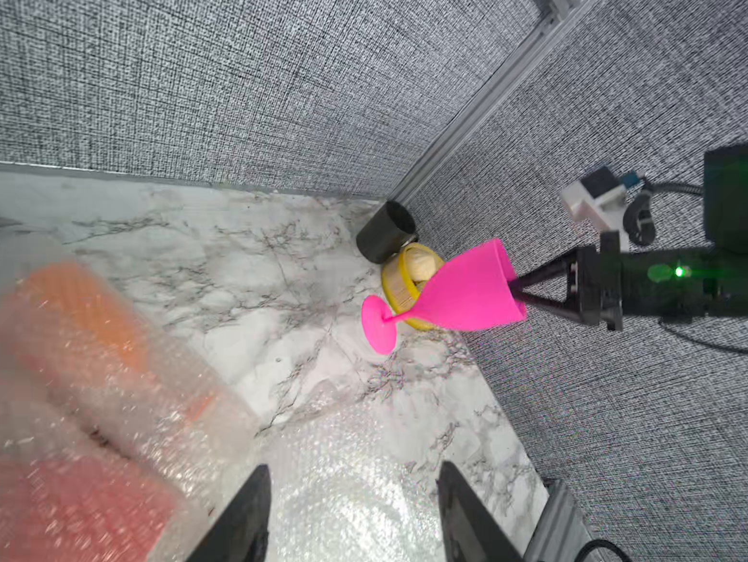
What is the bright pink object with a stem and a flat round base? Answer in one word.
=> Goblet
Looking at the picture, what's the actual width of the black mug at [386, 235]? Tell me briefly.
=> Around 8.0 cm across.
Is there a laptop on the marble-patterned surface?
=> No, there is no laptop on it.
How long is the black mug at [386, 235], measured along its longest visible side? Tell me briefly.
=> I make the black mug at [386, 235] about 12.2 cm.
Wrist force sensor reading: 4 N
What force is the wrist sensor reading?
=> 4 N
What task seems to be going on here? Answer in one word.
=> Packing
